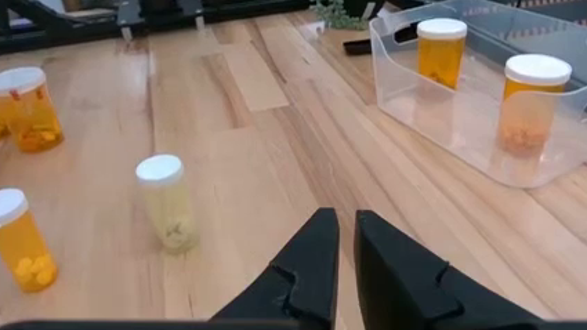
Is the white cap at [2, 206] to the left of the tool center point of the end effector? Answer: Yes.
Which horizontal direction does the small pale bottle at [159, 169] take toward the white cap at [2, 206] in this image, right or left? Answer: Left.
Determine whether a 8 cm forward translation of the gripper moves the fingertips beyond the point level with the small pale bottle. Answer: No.
